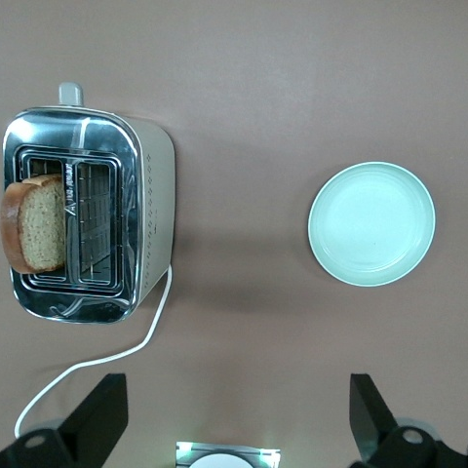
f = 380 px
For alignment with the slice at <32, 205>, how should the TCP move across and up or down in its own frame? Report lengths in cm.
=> Move 23.4cm left and 7.6cm up.
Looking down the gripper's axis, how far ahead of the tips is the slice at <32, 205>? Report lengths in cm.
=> Around 23.7cm forward.
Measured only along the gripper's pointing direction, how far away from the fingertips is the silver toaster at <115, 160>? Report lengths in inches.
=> 10.1in more.
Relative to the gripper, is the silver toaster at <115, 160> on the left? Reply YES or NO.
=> YES.
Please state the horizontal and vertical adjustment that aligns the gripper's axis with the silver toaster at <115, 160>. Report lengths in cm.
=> Move 15.2cm left and 12.5cm up.
